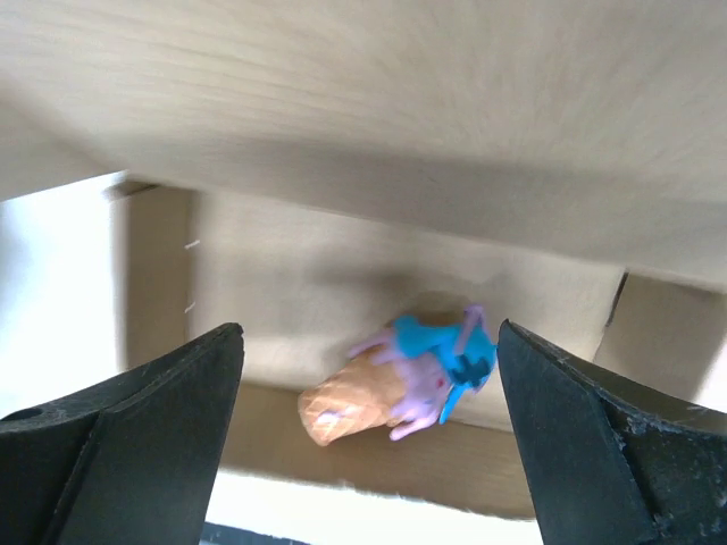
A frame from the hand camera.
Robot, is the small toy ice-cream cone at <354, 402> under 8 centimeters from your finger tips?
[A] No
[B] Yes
[B]
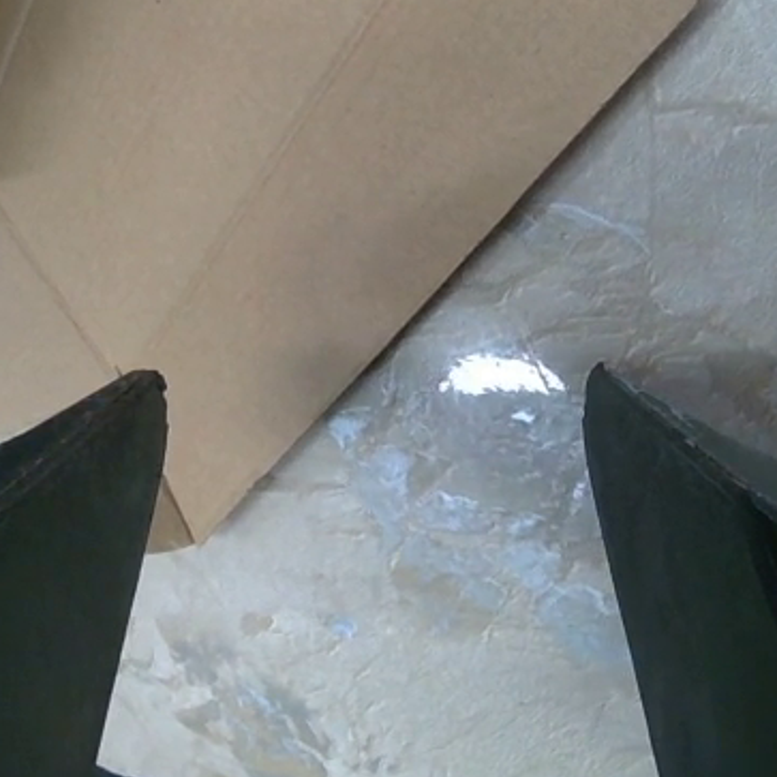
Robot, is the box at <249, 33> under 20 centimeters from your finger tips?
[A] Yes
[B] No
[A]
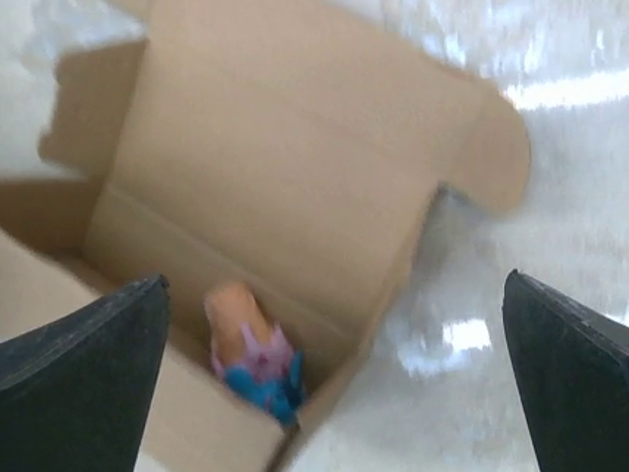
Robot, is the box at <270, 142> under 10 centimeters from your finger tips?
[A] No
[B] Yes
[A]
